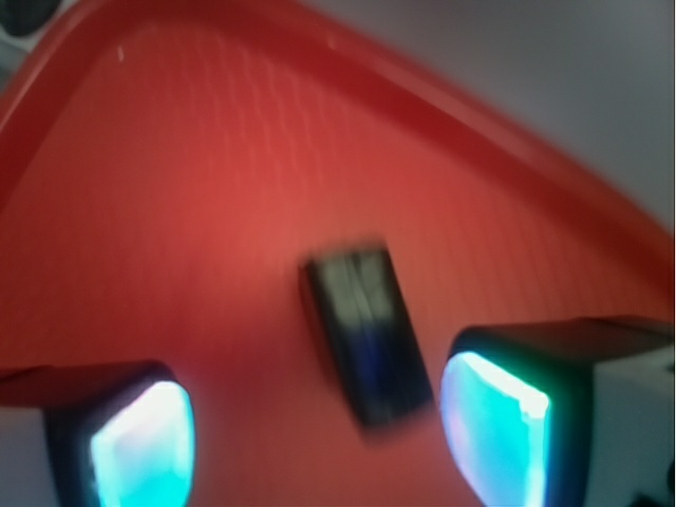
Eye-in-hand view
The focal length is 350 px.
### Depth of point (430, 456) from the viewer, in millimetres?
roughly 127 mm

### How far into the scene is point (226, 219), counting from the camera, in millimetres?
roughly 131 mm

### Q: distance between point (32, 262) and point (662, 241), in millimetres?
roughly 265 mm

### What's the camera depth reading for point (32, 262), in millimetres?
roughly 125 mm

